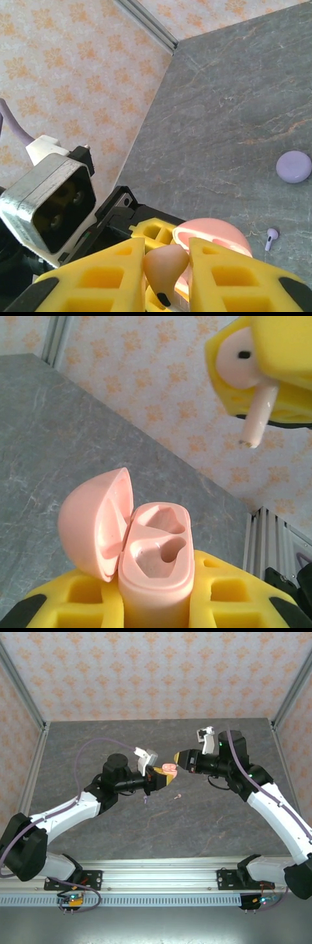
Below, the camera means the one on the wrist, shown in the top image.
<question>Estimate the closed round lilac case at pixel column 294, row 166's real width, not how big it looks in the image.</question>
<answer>about 4.9cm</answer>
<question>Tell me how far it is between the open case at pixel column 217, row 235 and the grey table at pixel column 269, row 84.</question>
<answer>about 42.7cm</answer>
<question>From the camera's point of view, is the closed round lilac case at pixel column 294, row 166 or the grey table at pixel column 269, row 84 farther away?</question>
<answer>the grey table</answer>
